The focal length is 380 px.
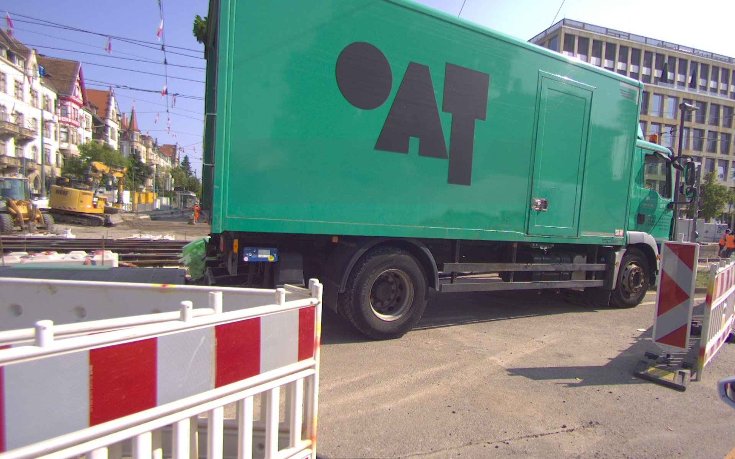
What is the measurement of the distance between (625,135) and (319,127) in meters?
5.02

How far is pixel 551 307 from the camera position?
6.11m

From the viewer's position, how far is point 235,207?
351 cm

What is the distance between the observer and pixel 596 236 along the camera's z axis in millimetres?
5800

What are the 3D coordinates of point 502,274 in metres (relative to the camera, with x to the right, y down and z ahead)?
(2.09, 0.64, 5.96)

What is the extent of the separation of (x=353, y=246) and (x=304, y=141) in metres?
1.18

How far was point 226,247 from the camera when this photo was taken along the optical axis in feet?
11.6

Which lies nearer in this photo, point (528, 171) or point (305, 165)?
point (305, 165)

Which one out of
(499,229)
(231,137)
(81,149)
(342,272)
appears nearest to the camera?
(231,137)

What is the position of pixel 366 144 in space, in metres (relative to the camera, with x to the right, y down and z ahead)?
(-0.04, -0.89, 4.00)

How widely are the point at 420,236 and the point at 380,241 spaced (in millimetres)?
542

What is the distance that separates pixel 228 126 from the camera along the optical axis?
3426mm

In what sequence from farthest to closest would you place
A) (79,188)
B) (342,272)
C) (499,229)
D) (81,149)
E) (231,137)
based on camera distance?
(81,149) → (79,188) → (499,229) → (342,272) → (231,137)

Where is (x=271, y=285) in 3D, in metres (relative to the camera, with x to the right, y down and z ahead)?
(-1.01, 0.52, 3.85)

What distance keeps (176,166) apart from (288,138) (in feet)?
208

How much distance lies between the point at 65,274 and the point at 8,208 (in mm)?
20351

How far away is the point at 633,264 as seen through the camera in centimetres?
418

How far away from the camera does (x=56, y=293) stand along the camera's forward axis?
362 cm

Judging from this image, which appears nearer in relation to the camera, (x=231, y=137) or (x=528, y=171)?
(x=231, y=137)

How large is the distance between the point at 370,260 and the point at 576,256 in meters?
3.65

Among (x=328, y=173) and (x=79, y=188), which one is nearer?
(x=328, y=173)

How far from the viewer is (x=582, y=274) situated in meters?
6.08

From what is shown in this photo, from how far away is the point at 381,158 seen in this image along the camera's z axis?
4110 mm
